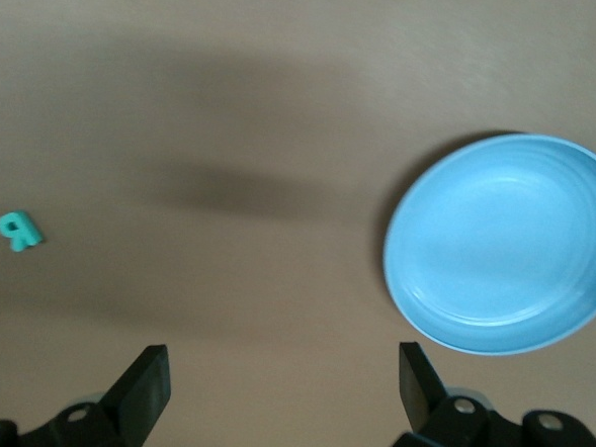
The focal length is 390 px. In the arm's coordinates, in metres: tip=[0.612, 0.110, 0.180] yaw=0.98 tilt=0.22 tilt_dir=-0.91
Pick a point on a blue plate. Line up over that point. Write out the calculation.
Blue plate: pixel (507, 240)
Where the gripper would land: (310, 207)
Gap right in the picture ≈ 0.169 m
Gap up in the picture ≈ -0.028 m
Picture right, in the arm's axes = (cos(yaw), sin(yaw)) = (cos(0.98), sin(0.98)) = (0.557, 0.830)
Picture up, in the arm's axes = (-sin(yaw), cos(yaw)) = (-0.830, 0.557)
Move = gap right × picture right + gap up × picture up = 0.169 × (0.557, 0.830) + (-0.028) × (-0.830, 0.557) = (0.117, 0.125) m
Target = tip + move = (0.612, 0.110) + (0.117, 0.125) = (0.729, 0.235) m
Length of the move = √(0.117² + 0.125²) = 0.171 m
Lined up before the move (within 0.02 m)? 0.171 ≥ 0.02, so no
